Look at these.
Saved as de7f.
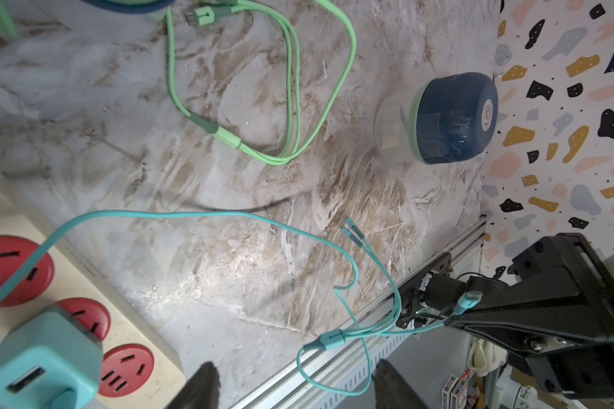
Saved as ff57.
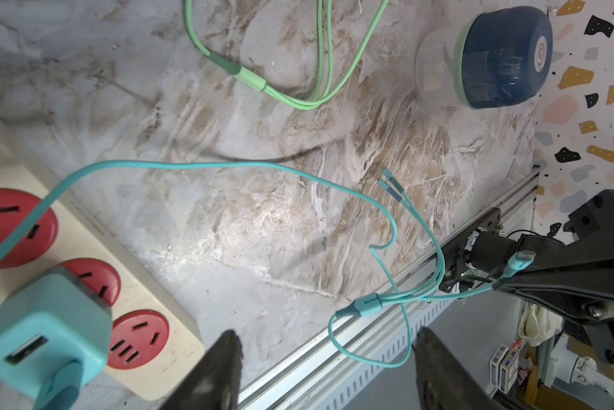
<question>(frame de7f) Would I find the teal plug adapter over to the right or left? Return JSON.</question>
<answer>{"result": "left"}</answer>
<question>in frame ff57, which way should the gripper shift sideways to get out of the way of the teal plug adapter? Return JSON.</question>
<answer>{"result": "right"}</answer>
